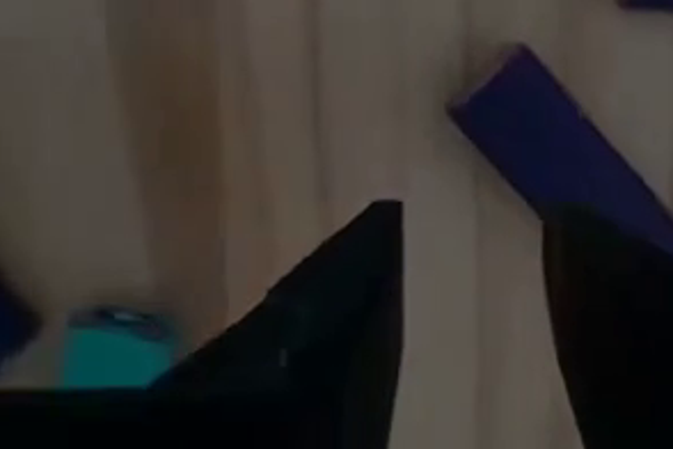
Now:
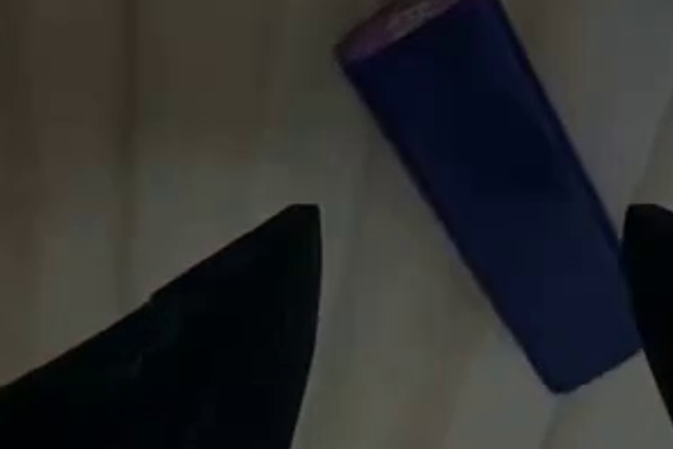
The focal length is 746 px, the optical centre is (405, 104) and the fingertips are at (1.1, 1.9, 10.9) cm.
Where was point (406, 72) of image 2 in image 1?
[488, 106]
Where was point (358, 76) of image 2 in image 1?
[459, 113]
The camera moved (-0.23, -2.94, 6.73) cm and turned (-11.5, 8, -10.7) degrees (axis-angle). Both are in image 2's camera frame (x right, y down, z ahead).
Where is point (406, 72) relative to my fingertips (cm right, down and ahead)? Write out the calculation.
Match in image 1: (488, 106)
Lens distortion: small
Corrected for the turn = (488, 106) rotated by (11.5, -8, 10.7) degrees = (397, -39)
Shift in y = -39 - 72 = -111 px
Pixels from centre = -39 - 104 = -143 px
Depth = (focal length * move down - pixels from centre * move ahead) / shift = (746 * (-2.94) - (-143) * 6.73) / (-111) = (-2193.24 - (-962.39)) / (-111) = -1230.85 / (-111) = 11.1 cm
Right of the camera = (x - centre x) * depth / focal length = (406 - 405) * 11.1 / 746 = 0.0 cm
Down from the camera = (y - centre y) * depth / focal length = (72 - 104) * 11.1 / 746 = -0.5 cm
Offset = (right, down, depth) - fingertips = (0.0, -0.5, 11.1) - (1.1, 1.9, 10.9) = (-1.1, -2.4, 0.2) cm
Is that point where the fingertips would close? no
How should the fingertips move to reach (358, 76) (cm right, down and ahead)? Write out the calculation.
Match in image 1: (459, 113)
Lens distortion: small
Corrected for the turn = (459, 113) rotated by (11.5, -8, 10.7) degrees = (366, -37)
Shift in y = -37 - 76 = -113 px
Pixels from centre = -37 - 104 = -141 px
Depth = (focal length * move down - pixels from centre * move ahead) / shift = (746 * (-2.94) - (-141) * 6.73) / (-113) = (-2193.24 - (-948.93)) / (-113) = -1244.31 / (-113) = 11.0 cm
Right of the camera = (x - centre x) * depth / focal length = (358 - 405) * 11.0 / 746 = -0.7 cm
Down from the camera = (y - centre y) * depth / focal length = (76 - 104) * 11.0 / 746 = -0.4 cm
Offset = (right, down, depth) - fingertips = (-0.7, -0.4, 11.0) - (1.1, 1.9, 10.9) = (-1.8, -2.3, 0.1) cm
Is that point where the fingertips would close? no
